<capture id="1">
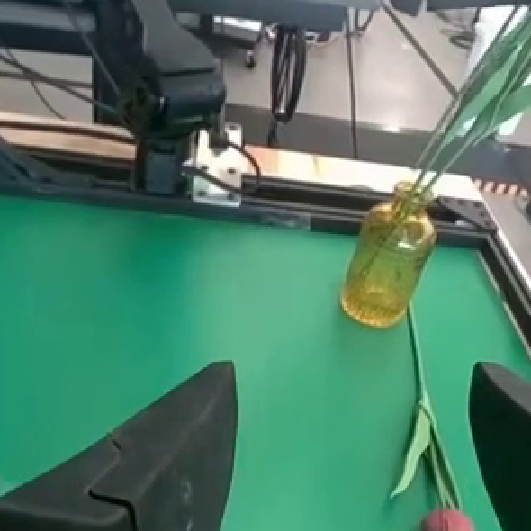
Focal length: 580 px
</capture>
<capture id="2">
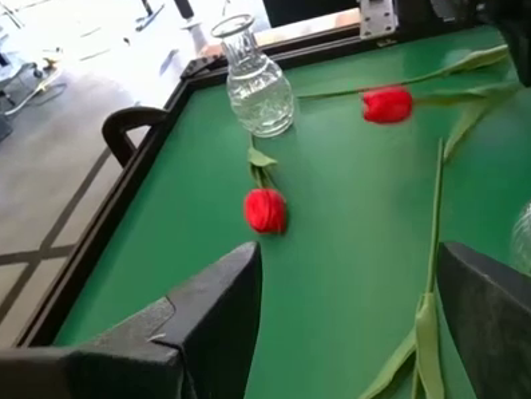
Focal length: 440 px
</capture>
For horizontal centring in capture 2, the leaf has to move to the left.
